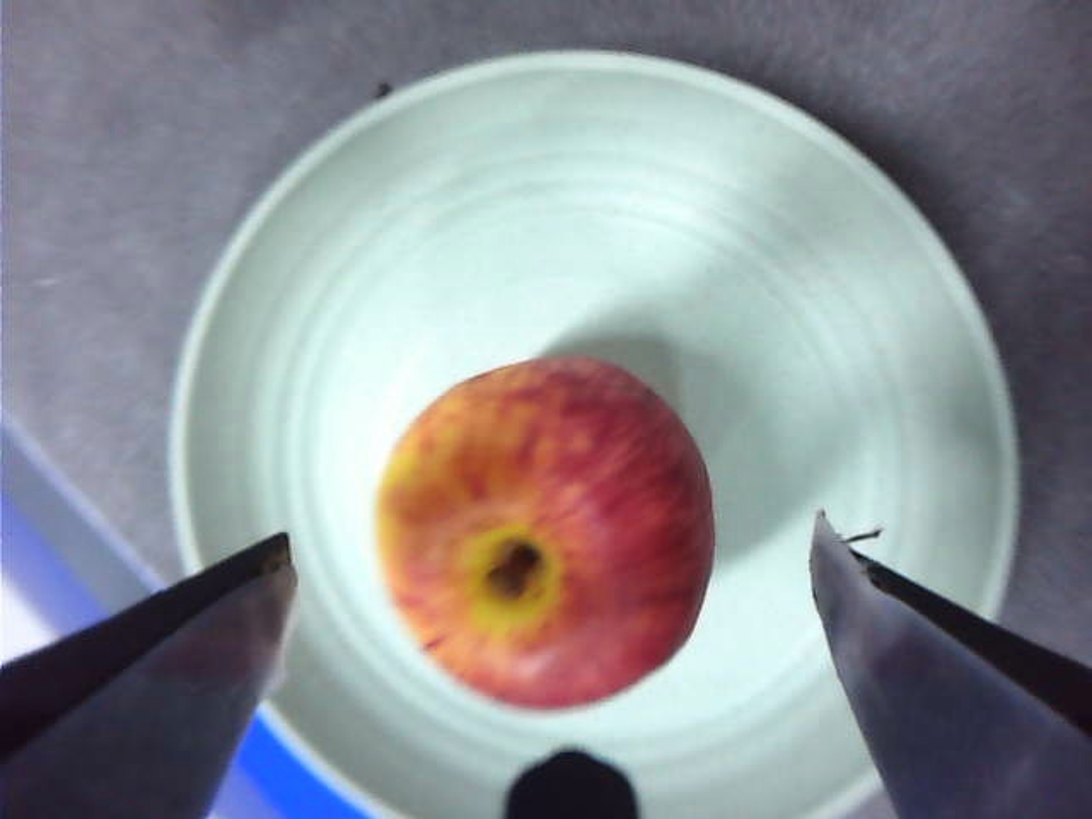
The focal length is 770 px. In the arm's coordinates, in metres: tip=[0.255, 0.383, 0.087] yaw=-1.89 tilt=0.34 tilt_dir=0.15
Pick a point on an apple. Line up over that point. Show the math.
Apple: pixel (541, 553)
Spot straight below the gripper: (558, 555)
Offset right in the image ≈ -0.003 m
Offset up in the image ≈ 0.000 m
Image right, in the arm's axes = (cos(yaw), sin(yaw)) = (cos(-1.89), sin(-1.89)) = (-0.314, -0.949)
Image up, in the arm's axes = (-sin(yaw), cos(yaw)) = (0.949, -0.314)
Move = offset right * image right + offset up * image up = -0.003 * (-0.314, -0.949) + 0.000 * (0.949, -0.314) = (0.001, 0.003) m
New position = tip + move = (0.255, 0.383) + (0.001, 0.003) = (0.256, 0.386) m
Distance to move = sqrt(0.001^2 + 0.003^2) = 0.003 m
Lined up to begin with (within 0.02 m)? 0.003 < 0.02, so yes
